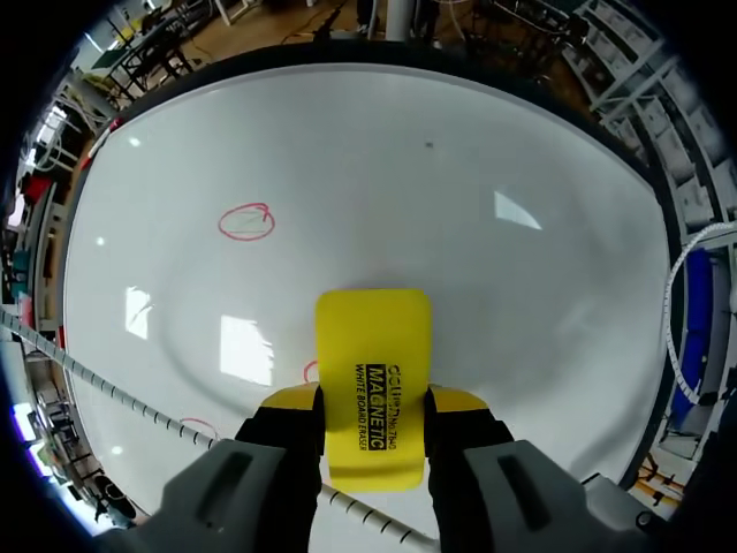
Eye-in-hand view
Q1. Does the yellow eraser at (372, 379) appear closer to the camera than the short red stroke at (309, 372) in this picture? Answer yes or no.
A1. yes

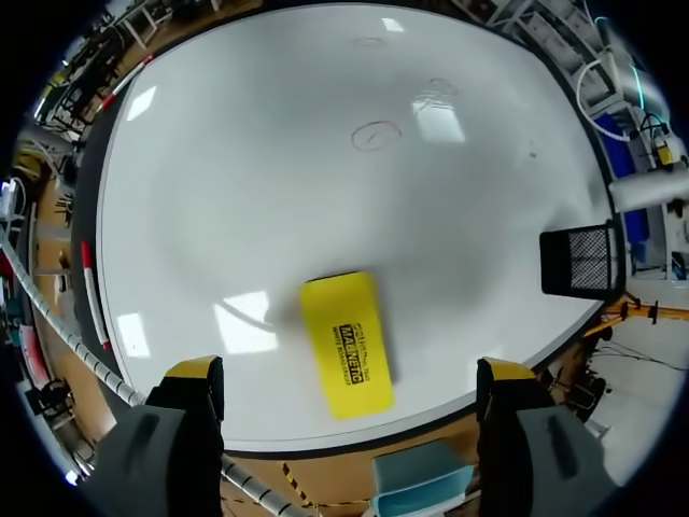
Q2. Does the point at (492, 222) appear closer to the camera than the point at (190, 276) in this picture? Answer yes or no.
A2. no

